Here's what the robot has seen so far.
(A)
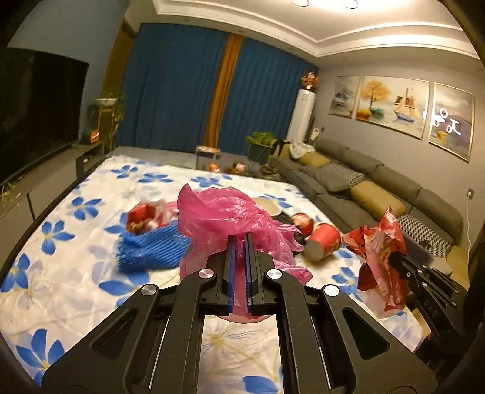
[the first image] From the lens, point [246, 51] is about 2628 mm away.
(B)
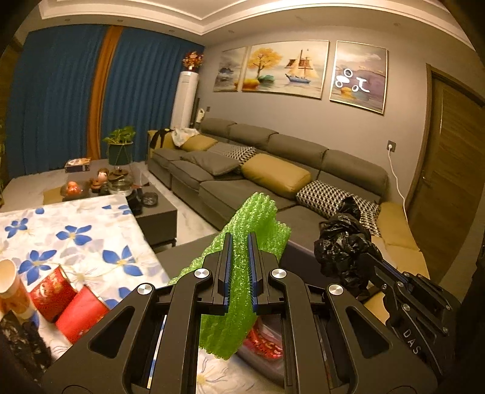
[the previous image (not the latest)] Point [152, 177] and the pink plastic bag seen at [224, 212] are 495 mm apart.
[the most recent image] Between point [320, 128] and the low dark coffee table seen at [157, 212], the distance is 1689 mm.
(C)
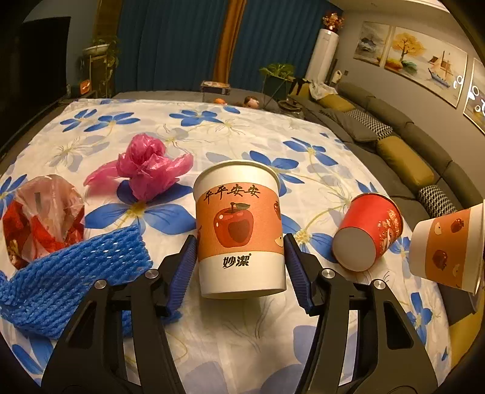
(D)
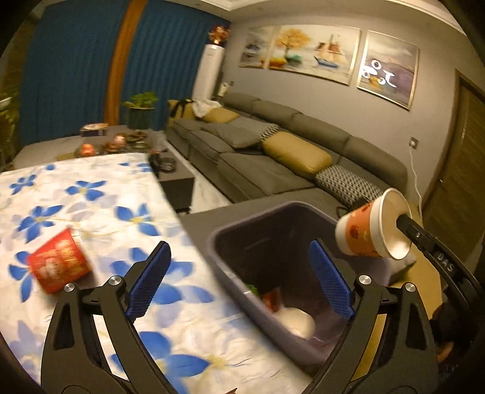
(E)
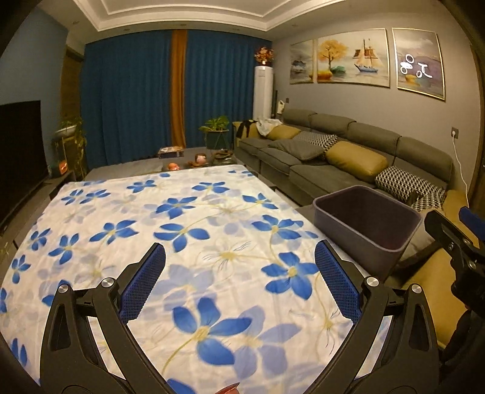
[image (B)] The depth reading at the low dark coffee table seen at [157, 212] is 913 mm.
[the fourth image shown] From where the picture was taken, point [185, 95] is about 2888 mm away.
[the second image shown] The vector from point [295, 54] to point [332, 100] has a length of 792 mm.
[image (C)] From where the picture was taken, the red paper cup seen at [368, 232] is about 130 mm away.
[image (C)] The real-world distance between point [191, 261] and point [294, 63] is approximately 3466 mm.
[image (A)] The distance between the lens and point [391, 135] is 1671 mm.
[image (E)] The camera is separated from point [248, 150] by 2449 mm.
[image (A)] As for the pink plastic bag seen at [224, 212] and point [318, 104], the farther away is point [318, 104].
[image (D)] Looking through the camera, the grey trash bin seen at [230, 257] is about 277 mm away.
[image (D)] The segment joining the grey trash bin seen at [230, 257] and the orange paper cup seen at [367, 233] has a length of 202 mm.
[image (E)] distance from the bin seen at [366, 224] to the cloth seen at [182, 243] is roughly 497 mm
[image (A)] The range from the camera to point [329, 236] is 359 mm.
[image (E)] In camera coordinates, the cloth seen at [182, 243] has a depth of 328 mm.
